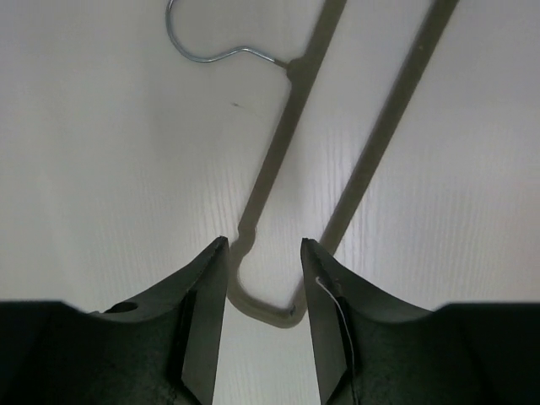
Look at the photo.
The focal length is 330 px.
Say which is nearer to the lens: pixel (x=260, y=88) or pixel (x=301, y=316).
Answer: pixel (x=260, y=88)
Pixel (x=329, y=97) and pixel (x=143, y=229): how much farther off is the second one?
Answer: about 3.3 cm
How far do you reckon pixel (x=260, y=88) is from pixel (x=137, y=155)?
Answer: about 9.8 cm
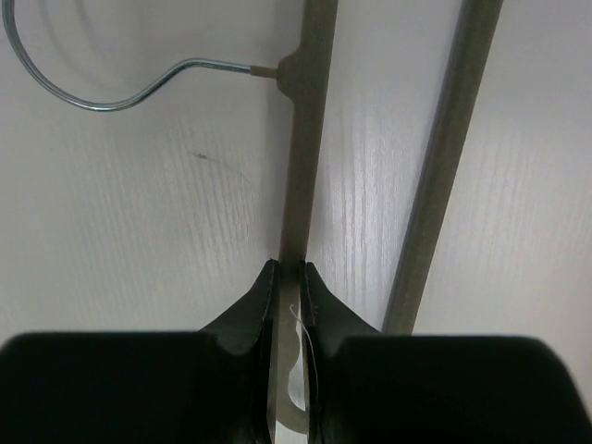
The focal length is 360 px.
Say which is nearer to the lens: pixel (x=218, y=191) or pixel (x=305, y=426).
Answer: pixel (x=218, y=191)
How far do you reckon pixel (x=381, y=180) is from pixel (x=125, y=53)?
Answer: about 11.5 cm
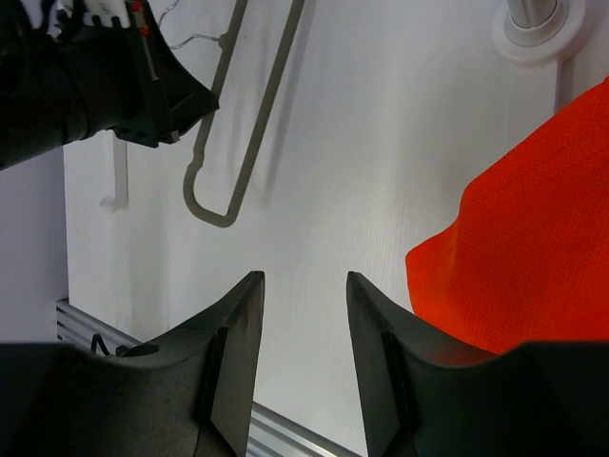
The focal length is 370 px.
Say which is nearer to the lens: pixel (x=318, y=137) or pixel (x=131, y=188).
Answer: pixel (x=318, y=137)
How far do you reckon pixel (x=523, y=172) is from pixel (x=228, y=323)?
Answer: about 13.1 cm
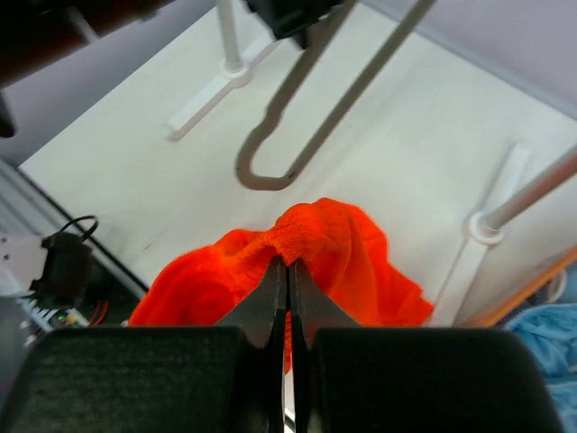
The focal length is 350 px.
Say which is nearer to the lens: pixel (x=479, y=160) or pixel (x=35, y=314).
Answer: pixel (x=35, y=314)
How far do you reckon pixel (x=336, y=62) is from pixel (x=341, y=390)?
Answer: about 74.6 cm
